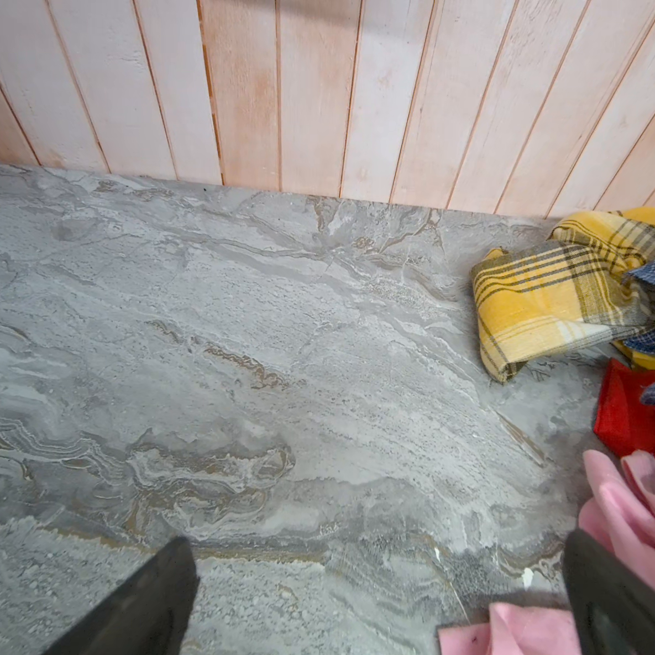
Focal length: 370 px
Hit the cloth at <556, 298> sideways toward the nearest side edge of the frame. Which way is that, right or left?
right

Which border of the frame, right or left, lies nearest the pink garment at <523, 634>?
right

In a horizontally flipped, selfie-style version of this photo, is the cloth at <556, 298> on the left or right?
left

